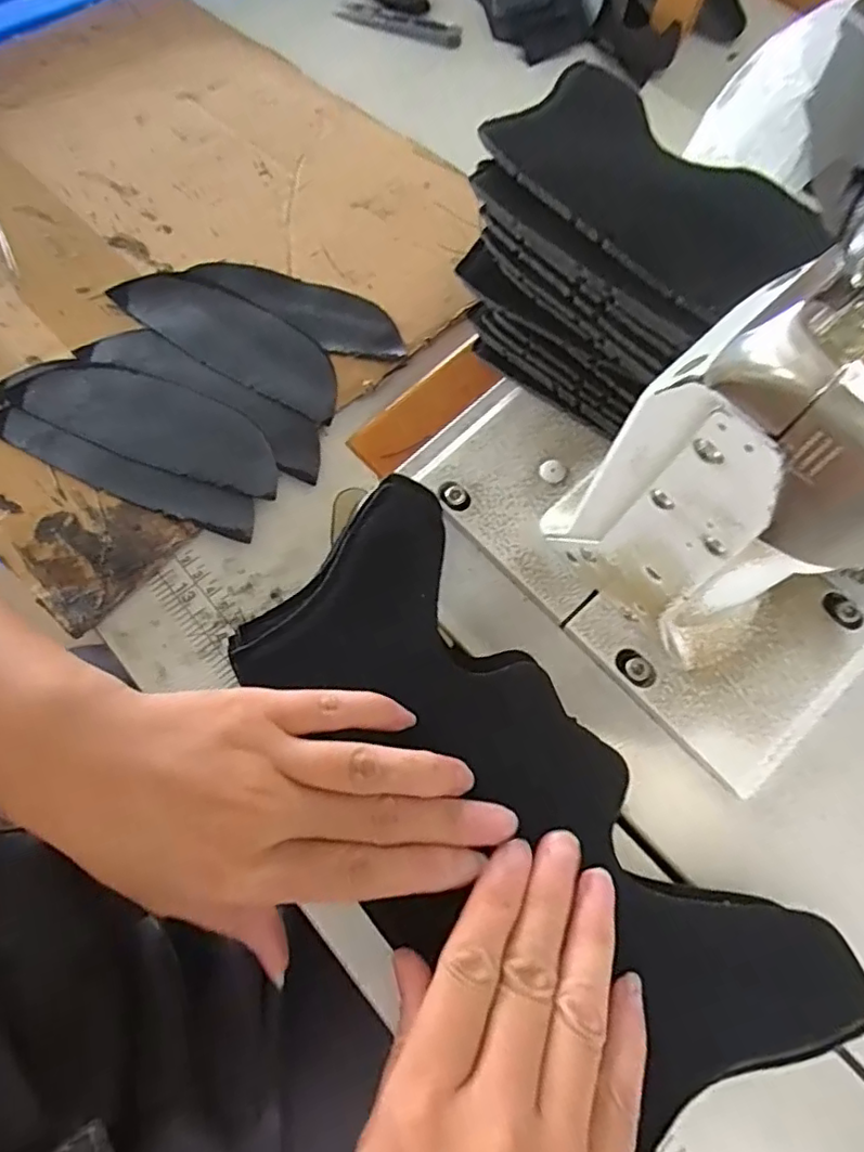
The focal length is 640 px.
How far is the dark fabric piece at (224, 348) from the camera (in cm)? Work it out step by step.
Opposite edges: (111, 290), (335, 411)
Real size ≈ 14.0 cm
Size in the image = √((335 − 111)² + (411 − 290)²) = 255 px
Depth = focal length × real size / size in the image = 640 × 14.0 / 255 = 35.1 cm
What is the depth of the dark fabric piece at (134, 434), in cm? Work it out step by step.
Opposite edges: (26, 384), (278, 470)
Real size ≈ 13.5 cm
Size in the image = √((278 − 26)² + (470 − 384)²) = 266 px
Depth = focal length × real size / size in the image = 640 × 13.5 / 266 = 32.5 cm
